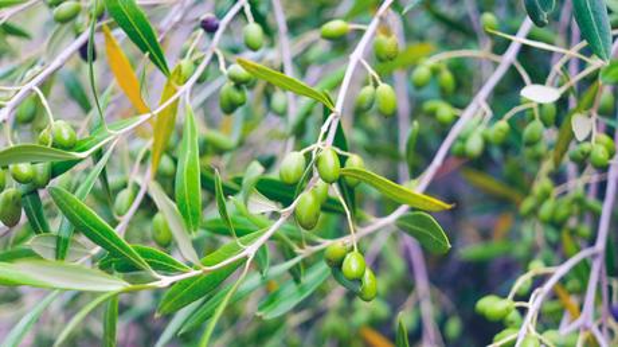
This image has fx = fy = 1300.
**Please tell me how long the narrow green leaf at pixel <190, 175> is. No need to be exact.**
Measured along its longest side, the narrow green leaf at pixel <190, 175> is about 6 cm.

**In the real world which is larger: the unripe olive at pixel <306, 210> or the yellow-green leaf at pixel <396, 190>?**
Comparing the unripe olive at pixel <306, 210> with the yellow-green leaf at pixel <396, 190> by longest dimension, the larger is the yellow-green leaf.

**Estimate the narrow green leaf at pixel <190, 175>'s real width, not how big it looks in the image. No need to be exact.**
Width-wise, the narrow green leaf at pixel <190, 175> comes in at 1 cm.

**Judging by the image, how wide do you think the unripe olive at pixel <306, 210> is? No need to be exact.**
A grasp on the unripe olive at pixel <306, 210> requires a jaw opening of about 1 cm.

**Find the distance between the unripe olive at pixel <306, 210> and the camera. No need to be exact.**
Measured from the camera, the unripe olive at pixel <306, 210> is 58 cm away.

